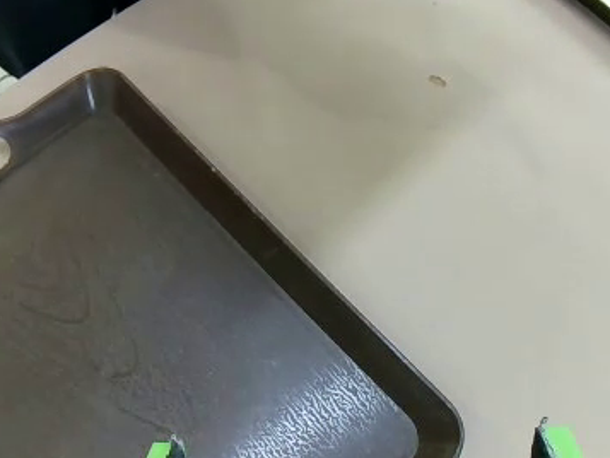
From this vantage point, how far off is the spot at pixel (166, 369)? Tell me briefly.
Estimated at 39.0 centimetres.

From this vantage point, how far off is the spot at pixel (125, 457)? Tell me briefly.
Estimated at 36.3 centimetres.

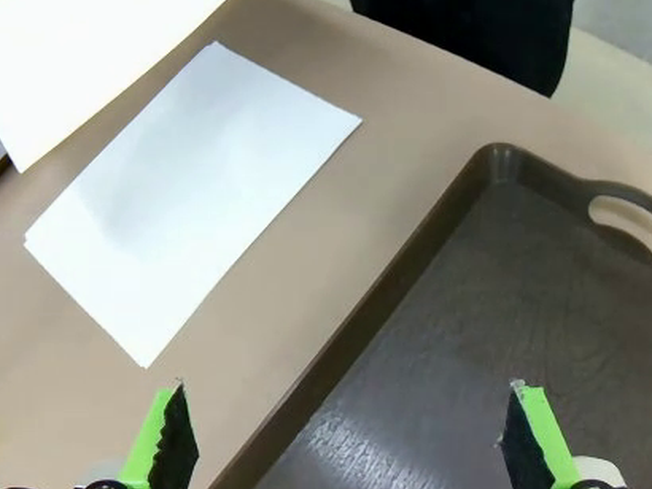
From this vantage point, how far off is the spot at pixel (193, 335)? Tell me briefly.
Estimated at 46.2 centimetres.

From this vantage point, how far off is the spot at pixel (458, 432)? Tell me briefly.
Estimated at 38.7 centimetres.

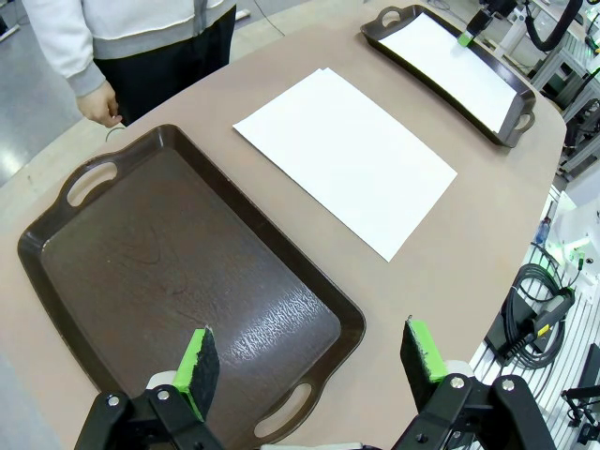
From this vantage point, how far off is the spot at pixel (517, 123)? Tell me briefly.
Estimated at 60.2 centimetres.

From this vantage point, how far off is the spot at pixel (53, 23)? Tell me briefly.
Estimated at 35.9 centimetres.

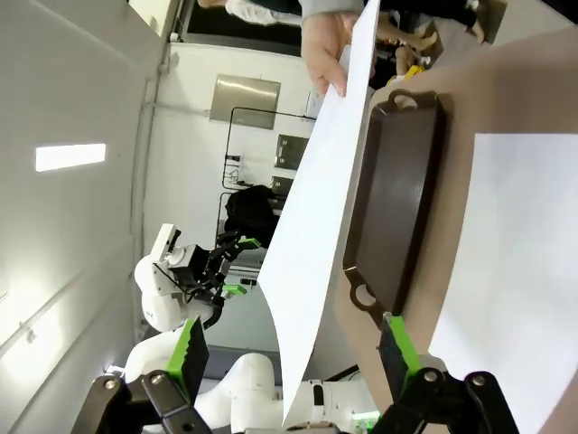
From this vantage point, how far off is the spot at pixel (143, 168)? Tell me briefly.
Estimated at 402.5 centimetres.

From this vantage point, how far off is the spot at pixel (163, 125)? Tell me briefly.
Estimated at 403.6 centimetres.

